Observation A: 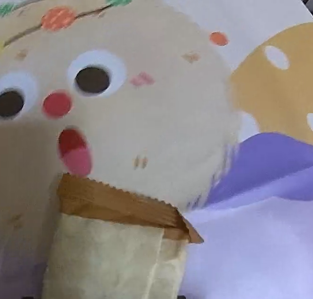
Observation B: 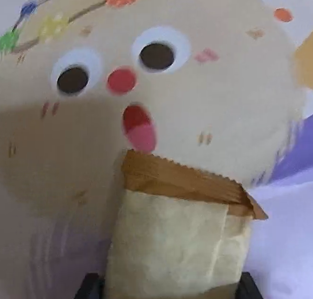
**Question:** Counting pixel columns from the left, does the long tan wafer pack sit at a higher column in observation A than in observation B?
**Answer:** no

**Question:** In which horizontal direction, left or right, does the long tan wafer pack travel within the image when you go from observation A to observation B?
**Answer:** right

